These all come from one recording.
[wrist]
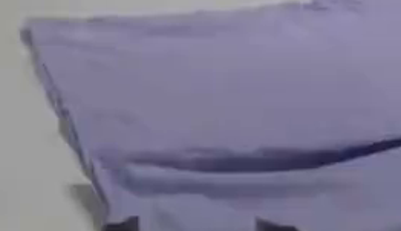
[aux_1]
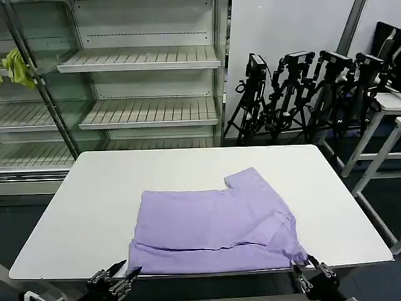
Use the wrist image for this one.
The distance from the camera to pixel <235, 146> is 34.0 cm.
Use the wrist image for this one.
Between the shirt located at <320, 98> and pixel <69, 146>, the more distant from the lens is the shirt located at <320, 98>.
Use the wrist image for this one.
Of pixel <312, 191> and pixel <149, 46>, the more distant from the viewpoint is pixel <149, 46>.
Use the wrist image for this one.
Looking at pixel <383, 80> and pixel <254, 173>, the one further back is pixel <383, 80>.
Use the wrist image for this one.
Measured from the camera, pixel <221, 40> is 48.4 cm away.
